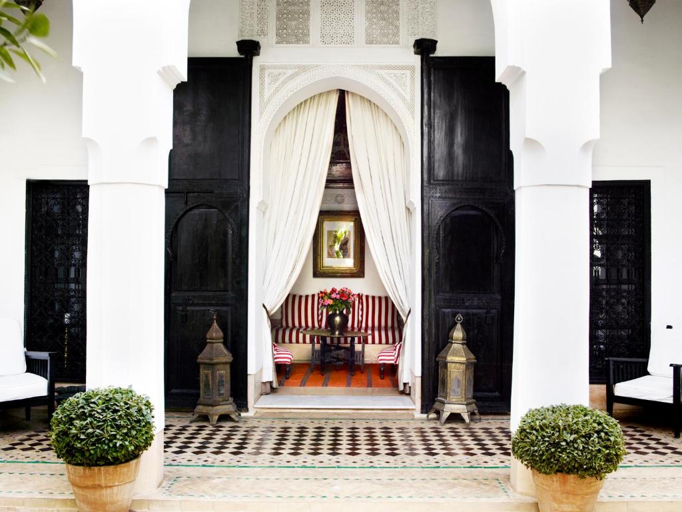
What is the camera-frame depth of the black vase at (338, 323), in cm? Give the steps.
Edges: (337, 312), (337, 335)
Actual size across the view ≈ 30.7 cm
Size in pixels = 335 − 312 = 23 px
Focal length ≈ 680 px
Depth = focal length × actual size ÷ size in pixels = 680 × 30.7 ÷ 23 = 907.7 cm
